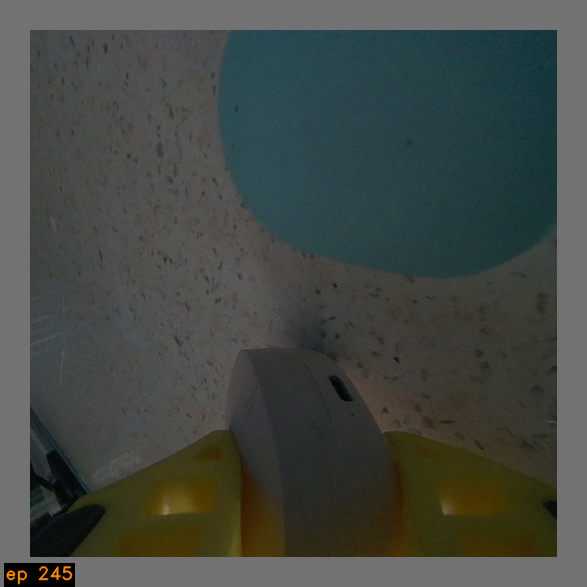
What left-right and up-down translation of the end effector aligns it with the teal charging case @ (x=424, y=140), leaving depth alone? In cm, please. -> right: 1 cm, up: 7 cm
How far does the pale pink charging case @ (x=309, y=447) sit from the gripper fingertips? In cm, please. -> 2 cm
